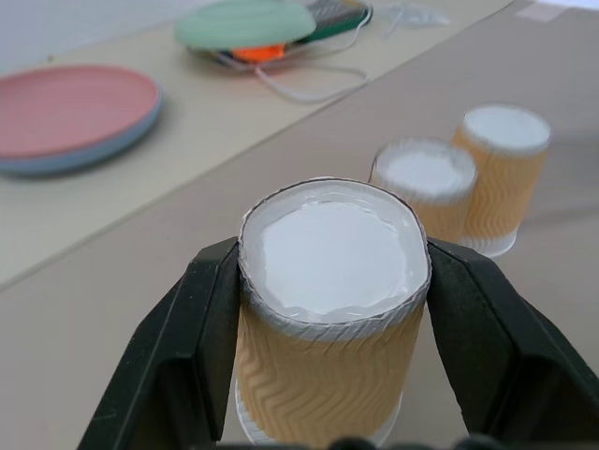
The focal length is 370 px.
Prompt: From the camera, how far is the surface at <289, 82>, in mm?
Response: ~450 millimetres.

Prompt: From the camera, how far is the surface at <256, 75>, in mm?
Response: ~467 millimetres.

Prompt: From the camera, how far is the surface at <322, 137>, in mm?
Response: ~362 millimetres.

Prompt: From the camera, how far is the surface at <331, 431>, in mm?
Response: ~103 millimetres.

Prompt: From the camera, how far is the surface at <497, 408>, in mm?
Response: ~66 millimetres.

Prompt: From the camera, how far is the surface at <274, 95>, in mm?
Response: ~427 millimetres.

